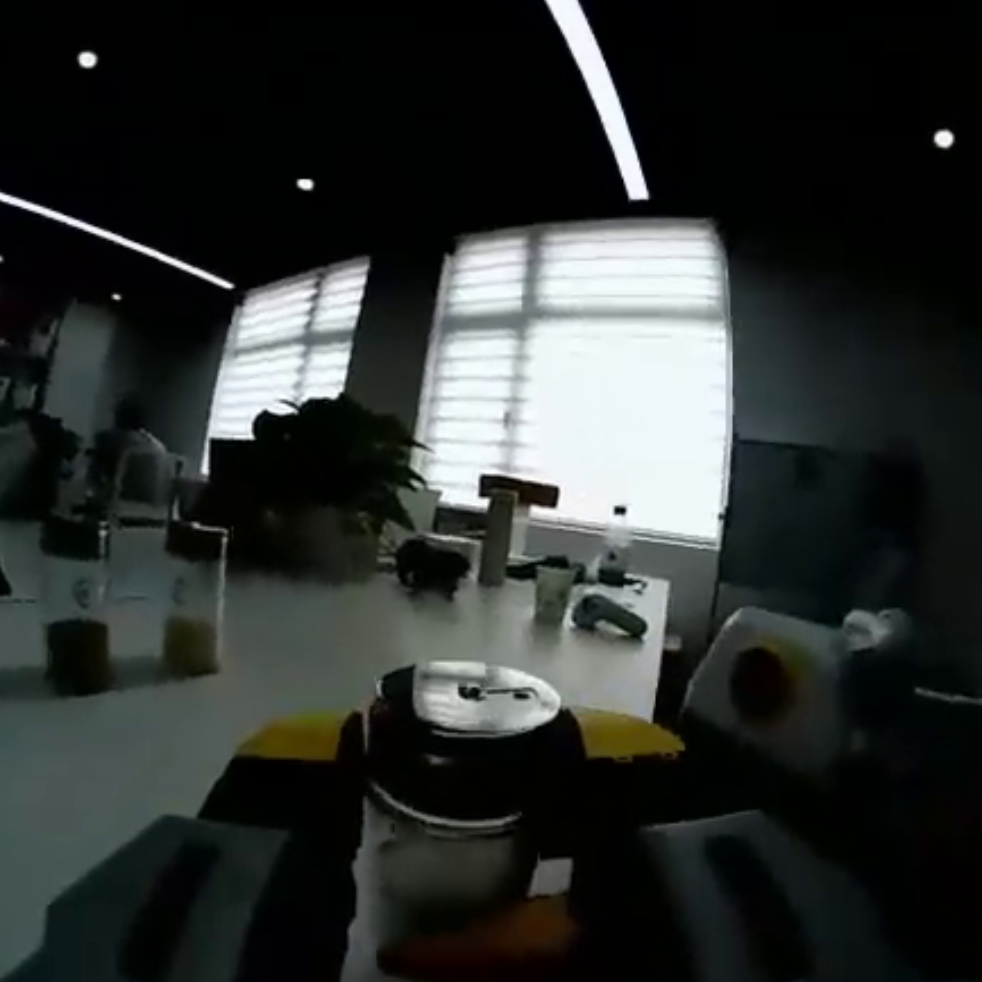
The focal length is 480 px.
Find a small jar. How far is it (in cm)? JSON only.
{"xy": [73, 540], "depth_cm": 23.3}
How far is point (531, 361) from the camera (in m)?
2.512
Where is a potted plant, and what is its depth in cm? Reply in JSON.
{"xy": [329, 461], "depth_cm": 91.3}
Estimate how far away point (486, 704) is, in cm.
10.5
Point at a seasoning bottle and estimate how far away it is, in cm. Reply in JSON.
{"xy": [193, 545], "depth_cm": 32.9}
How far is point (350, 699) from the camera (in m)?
0.361
